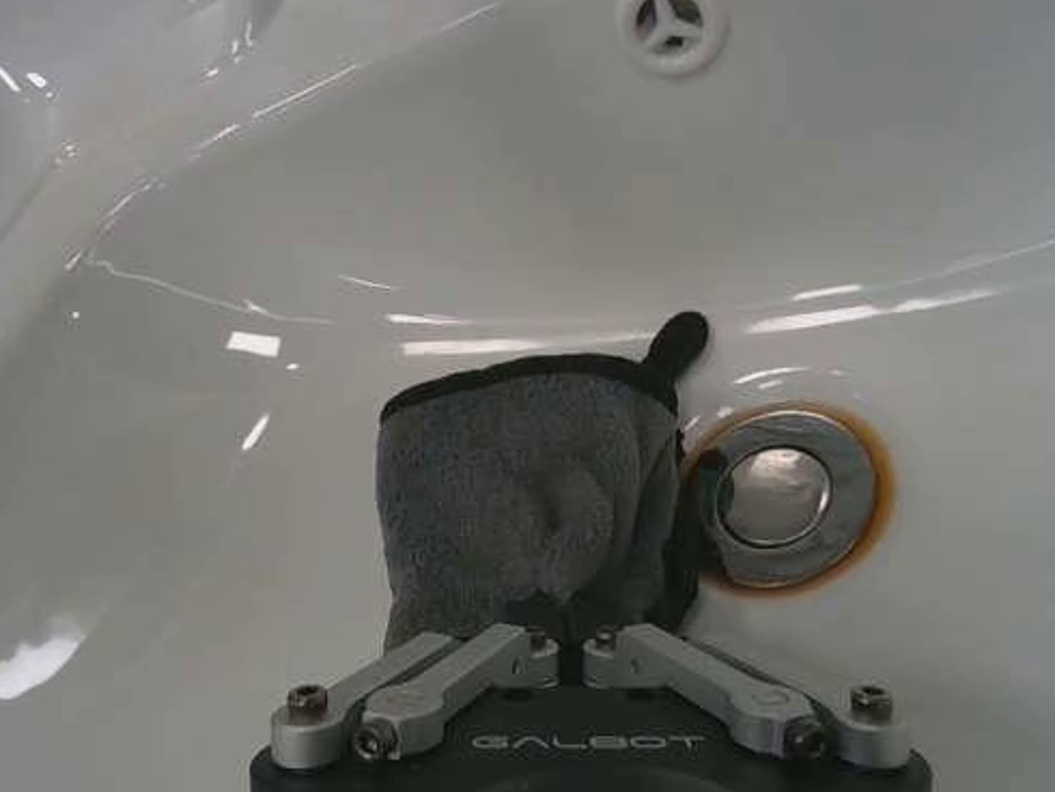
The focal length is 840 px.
I'm curious how wide the chrome drain at pixel (793, 485) is. (in inches) Use a full sentence.
Answer: To fit around the chrome drain at pixel (793, 485), the fingers should spread 2.0in.
Tell me the distance from the viewpoint to the white washbasin. (in inches) Use a full sentence.
Answer: Looking through the camera, the white washbasin is about 12.2in away.
The chrome drain at pixel (793, 485) is how far from the camera? (in inches) Use a full sentence.
Answer: The distance between the camera and the chrome drain at pixel (793, 485) comes out to 9.8in.
